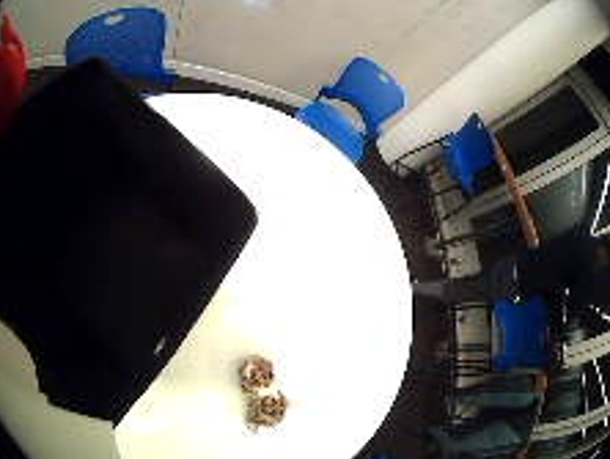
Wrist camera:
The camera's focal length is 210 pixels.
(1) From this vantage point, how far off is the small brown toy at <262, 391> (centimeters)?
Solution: 29.2 cm
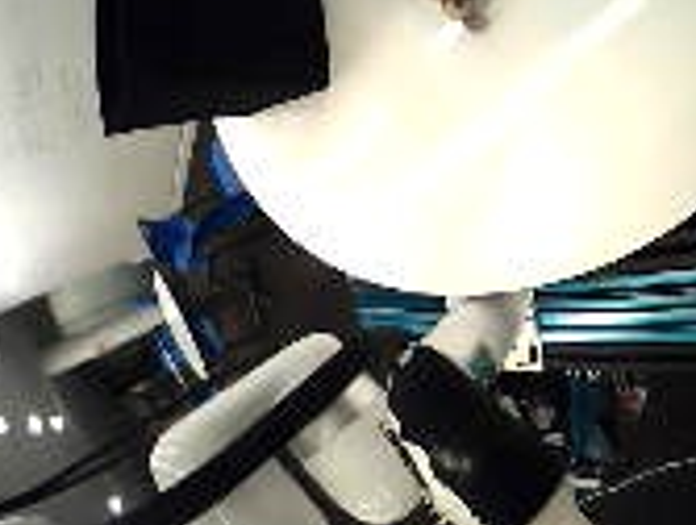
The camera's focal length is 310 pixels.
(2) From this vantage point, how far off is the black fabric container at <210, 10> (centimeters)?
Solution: 27.3 cm
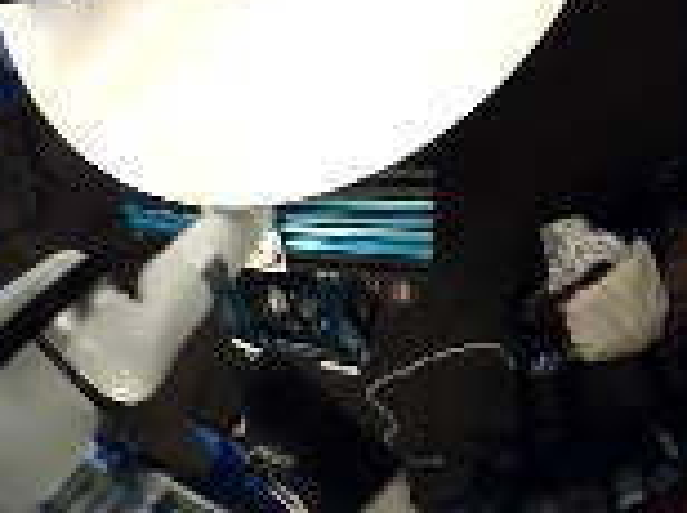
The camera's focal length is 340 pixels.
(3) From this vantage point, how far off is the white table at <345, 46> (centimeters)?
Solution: 28.7 cm
